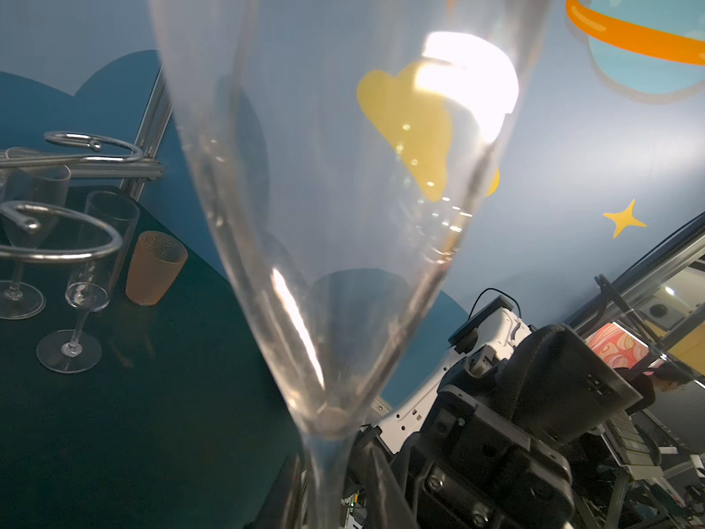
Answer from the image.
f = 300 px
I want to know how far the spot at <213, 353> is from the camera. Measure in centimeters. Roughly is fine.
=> It's 55 centimeters away.
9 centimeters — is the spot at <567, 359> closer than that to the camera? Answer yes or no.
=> no
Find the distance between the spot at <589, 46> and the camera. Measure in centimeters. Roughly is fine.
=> The depth is 58 centimeters.
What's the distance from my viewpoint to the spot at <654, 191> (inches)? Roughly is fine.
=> Maybe 25 inches.
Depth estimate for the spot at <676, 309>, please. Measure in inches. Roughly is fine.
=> 25 inches, roughly.
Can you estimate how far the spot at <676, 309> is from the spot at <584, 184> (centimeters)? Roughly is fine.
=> About 29 centimeters apart.
